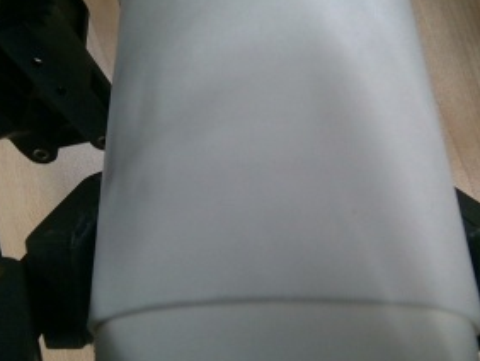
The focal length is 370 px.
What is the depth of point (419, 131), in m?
0.06
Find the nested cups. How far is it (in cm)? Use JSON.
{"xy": [276, 176], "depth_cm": 5.5}
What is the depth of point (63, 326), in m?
0.07
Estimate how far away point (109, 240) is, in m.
0.06
